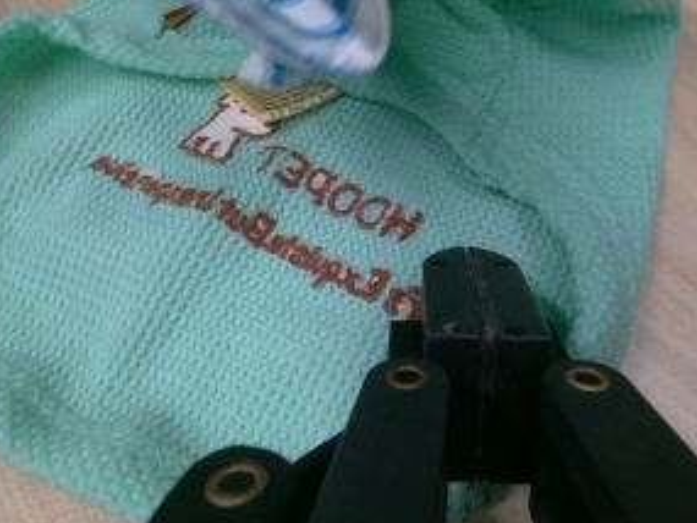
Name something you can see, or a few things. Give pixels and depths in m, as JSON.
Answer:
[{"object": "printed green cloth", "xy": [143, 289], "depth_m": 0.101}]

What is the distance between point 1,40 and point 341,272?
109 mm

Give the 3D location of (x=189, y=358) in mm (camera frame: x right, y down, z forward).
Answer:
(-27, 17, 97)

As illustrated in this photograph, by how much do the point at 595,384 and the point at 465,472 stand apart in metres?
0.02

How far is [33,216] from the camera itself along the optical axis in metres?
0.12

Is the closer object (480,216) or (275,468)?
(275,468)

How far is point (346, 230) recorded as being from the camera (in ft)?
0.34

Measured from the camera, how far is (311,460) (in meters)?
0.07

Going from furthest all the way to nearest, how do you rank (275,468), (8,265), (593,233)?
(8,265) → (593,233) → (275,468)

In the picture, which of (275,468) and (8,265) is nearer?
(275,468)

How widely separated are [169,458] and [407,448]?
51mm

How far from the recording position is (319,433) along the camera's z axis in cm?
8.8

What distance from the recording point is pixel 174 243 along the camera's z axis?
0.341 ft

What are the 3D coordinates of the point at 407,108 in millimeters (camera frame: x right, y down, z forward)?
(13, -35, 119)

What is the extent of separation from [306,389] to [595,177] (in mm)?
70

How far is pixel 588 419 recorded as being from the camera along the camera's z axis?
59 millimetres

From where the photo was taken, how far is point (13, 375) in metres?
0.10

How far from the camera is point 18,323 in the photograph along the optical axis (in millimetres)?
106
